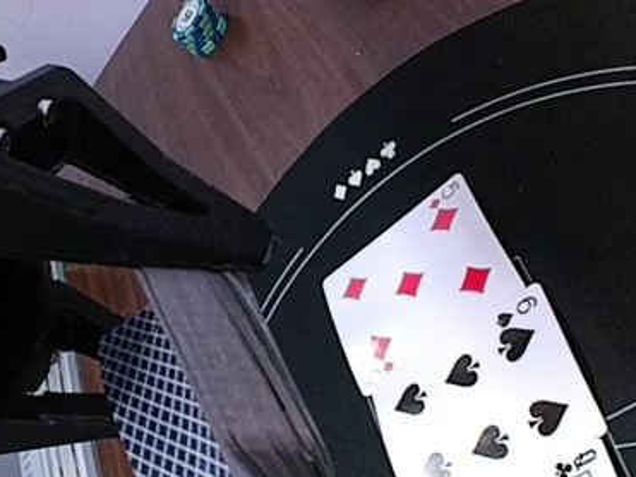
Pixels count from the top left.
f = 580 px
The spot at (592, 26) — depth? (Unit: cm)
about 21.2 cm

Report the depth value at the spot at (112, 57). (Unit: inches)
about 22.0 in

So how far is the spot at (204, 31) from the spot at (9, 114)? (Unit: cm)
about 31.2 cm

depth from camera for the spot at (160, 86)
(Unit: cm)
about 46.0 cm

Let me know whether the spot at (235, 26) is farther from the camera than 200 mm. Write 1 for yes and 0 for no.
1

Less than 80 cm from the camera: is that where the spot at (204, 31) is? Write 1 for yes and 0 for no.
1

